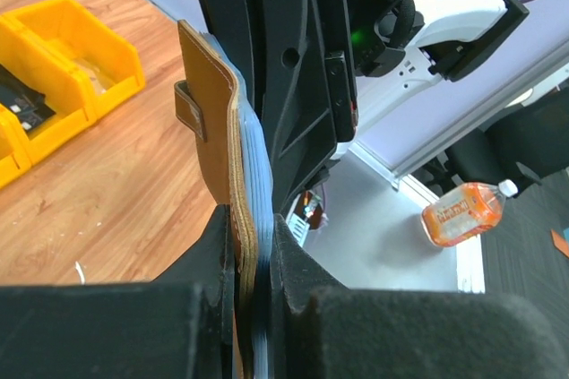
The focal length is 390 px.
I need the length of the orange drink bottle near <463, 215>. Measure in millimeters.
About 202 mm
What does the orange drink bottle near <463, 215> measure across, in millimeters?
About 104 mm
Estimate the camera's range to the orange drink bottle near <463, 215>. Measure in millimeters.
About 810 mm
